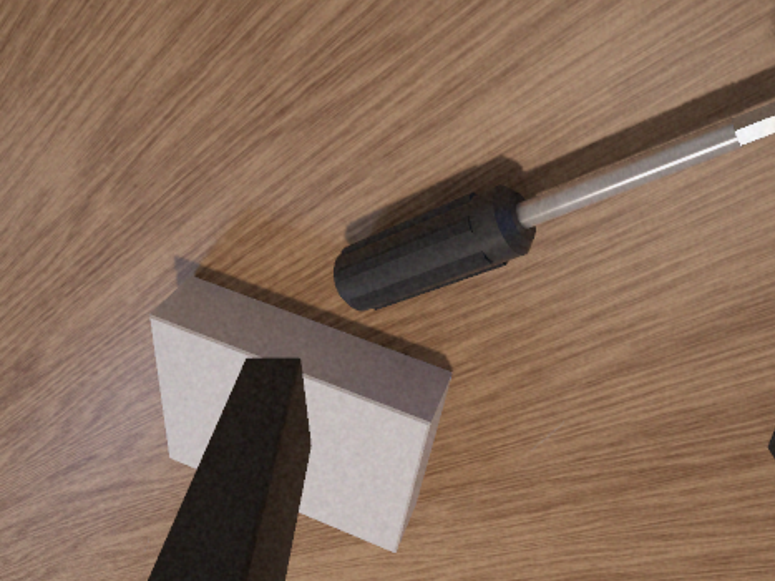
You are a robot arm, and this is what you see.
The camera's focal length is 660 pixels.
Input: Please say if the box at column 346, row 399 is on the left or right of the tool.
Output: left
Input: Is the spot at pixel column 266, row 266 within 5 centimeters of the gripper's line of approach? (yes/no)
Output: no
Input: Can you see if the spot at pixel column 102, row 306 is left of the fingertips? (yes/no)
Output: yes
